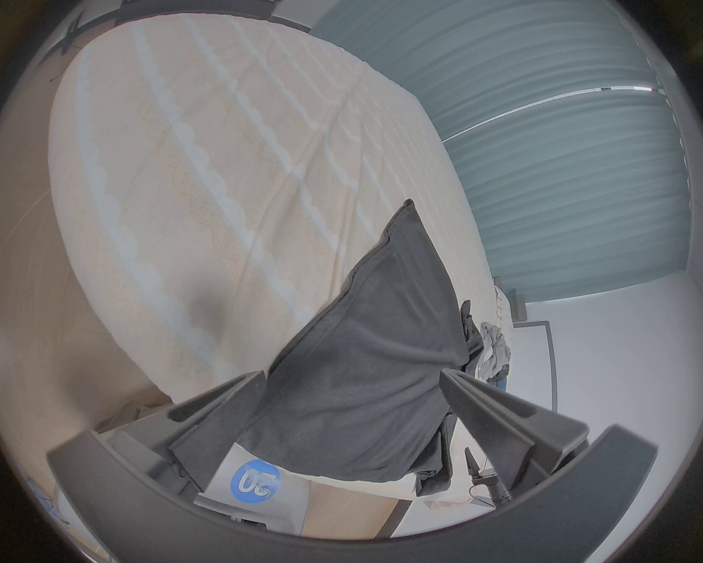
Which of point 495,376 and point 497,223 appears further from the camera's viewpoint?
point 497,223

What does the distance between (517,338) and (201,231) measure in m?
1.99

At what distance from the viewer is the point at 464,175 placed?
1.23 m

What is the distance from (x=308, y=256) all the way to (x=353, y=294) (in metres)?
0.06

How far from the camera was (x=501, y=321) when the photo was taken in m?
1.10

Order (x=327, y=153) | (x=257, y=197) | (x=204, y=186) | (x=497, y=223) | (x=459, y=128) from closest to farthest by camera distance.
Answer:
(x=204, y=186), (x=257, y=197), (x=327, y=153), (x=459, y=128), (x=497, y=223)

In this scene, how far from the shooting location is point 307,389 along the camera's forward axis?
141 millimetres

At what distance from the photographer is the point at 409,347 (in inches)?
10.21

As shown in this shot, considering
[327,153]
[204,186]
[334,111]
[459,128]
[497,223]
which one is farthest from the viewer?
[497,223]

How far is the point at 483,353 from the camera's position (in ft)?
1.97

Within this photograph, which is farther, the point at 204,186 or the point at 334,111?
the point at 334,111

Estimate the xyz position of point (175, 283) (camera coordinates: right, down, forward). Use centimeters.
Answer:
(-11.1, 0.2, 9.4)

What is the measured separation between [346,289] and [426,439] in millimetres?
308

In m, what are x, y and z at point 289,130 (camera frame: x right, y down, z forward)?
(-0.067, -0.164, 0.168)

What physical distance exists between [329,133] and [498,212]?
5.385 ft

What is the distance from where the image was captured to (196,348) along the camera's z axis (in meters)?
0.10

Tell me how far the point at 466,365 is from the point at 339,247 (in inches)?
19.53

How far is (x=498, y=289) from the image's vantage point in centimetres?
132.4

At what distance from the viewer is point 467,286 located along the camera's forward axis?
0.57m

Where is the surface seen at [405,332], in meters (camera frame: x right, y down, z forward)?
(0.078, 0.072, 0.257)

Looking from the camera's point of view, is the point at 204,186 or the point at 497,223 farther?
the point at 497,223

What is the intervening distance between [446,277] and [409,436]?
31.5cm

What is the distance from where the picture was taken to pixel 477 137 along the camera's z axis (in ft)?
3.29
